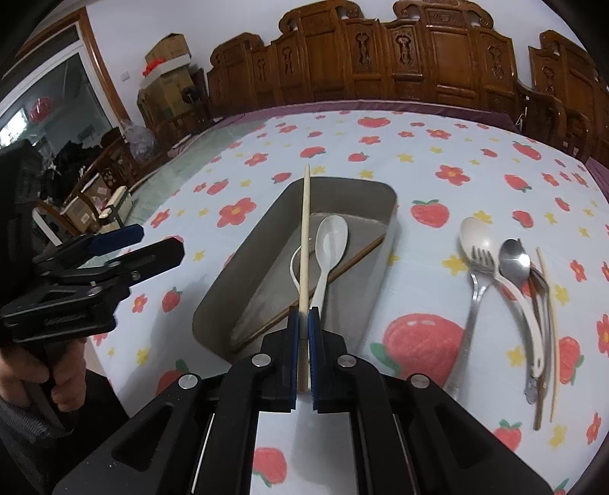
<question>Is the fork at (476, 282) less than 10 inches from the camera? Write 1 for yes and 0 for no.</question>
<answer>1</answer>
<question>What's the camera depth reading for the grey metal tray at (267, 229)?</question>
<answer>9.4 inches.</answer>
<question>Point (251, 80) and the white spoon at (478, 238): which one is nearer to the camera?</question>
<answer>The white spoon at (478, 238).</answer>
<question>Distance, the fork at (476, 282) to the white spoon at (478, 238)?</question>
<answer>1.8 inches.</answer>
<question>When you look at this picture and think about how far things are from the camera, which would you say is nearer, point (442, 371) or point (461, 233)?</question>
<answer>Point (442, 371).</answer>
